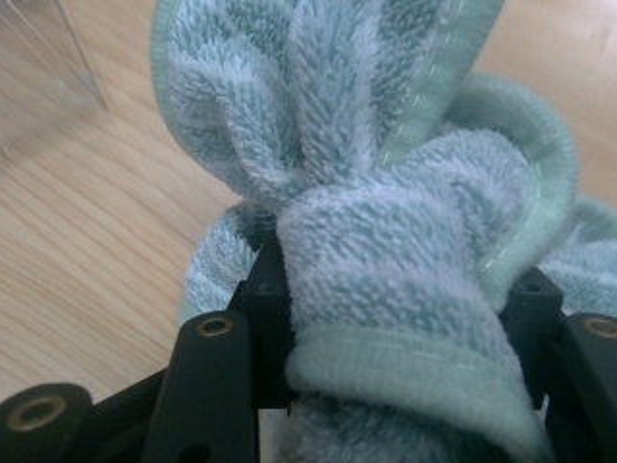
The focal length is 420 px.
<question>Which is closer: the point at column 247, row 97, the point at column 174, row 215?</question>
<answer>point at column 247, row 97</answer>
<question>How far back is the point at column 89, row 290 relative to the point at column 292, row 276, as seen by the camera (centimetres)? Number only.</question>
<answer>8.1</answer>
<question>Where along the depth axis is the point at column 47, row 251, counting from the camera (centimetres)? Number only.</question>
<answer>16.5</answer>
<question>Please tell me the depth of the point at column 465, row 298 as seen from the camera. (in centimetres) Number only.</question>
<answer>6.6</answer>
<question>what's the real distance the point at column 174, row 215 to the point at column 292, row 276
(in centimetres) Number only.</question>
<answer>10.1</answer>
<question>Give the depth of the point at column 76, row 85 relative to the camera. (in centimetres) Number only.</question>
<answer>19.1</answer>
